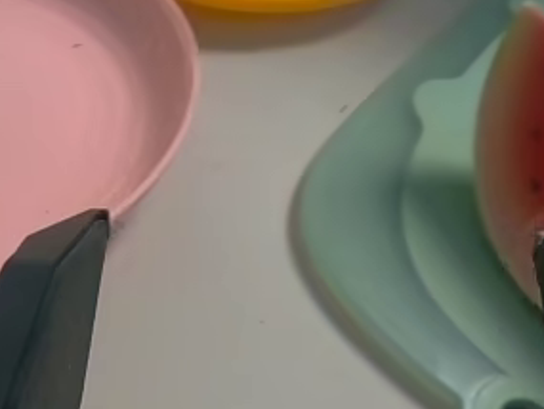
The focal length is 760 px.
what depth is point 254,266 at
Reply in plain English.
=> Seen from the camera, point 254,266 lies at a depth of 22.6 cm.
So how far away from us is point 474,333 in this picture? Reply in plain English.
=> Point 474,333 sits 21.6 cm from the camera.
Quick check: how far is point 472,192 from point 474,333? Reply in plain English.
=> The distance of point 472,192 from point 474,333 is about 5.6 cm.
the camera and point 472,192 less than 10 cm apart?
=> Nope
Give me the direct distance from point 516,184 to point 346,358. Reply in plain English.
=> The vector from point 516,184 to point 346,358 has a length of 7.2 cm.
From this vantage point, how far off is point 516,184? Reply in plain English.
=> In this image, the depth of point 516,184 is roughly 22.2 cm.
